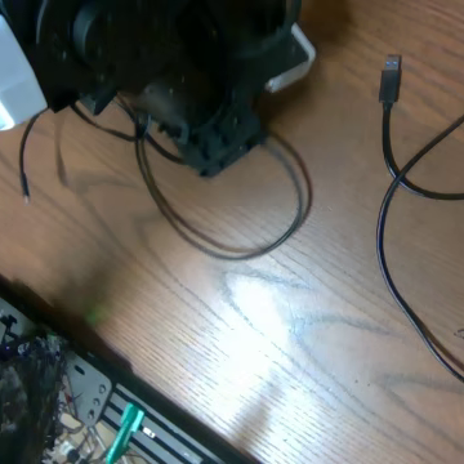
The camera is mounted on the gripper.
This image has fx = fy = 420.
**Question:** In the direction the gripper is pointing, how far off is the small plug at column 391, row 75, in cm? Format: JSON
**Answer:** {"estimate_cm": 32.0}

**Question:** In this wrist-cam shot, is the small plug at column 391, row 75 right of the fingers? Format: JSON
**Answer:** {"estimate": true}

